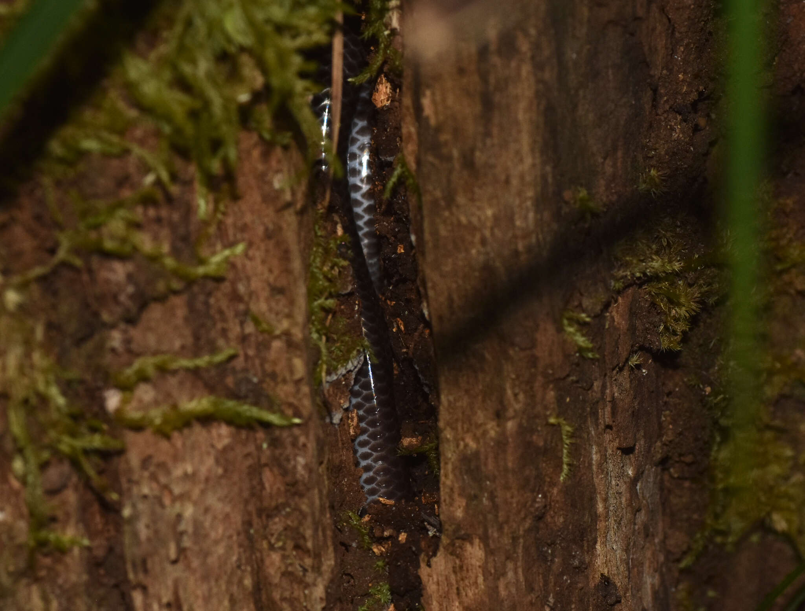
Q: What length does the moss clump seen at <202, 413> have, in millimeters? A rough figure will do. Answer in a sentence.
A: In real life, the moss clump seen at <202, 413> is about 31 mm long.
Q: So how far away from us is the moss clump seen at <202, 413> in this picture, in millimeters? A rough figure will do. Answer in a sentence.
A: From the viewpoint of this photo, the moss clump seen at <202, 413> is 150 mm away.
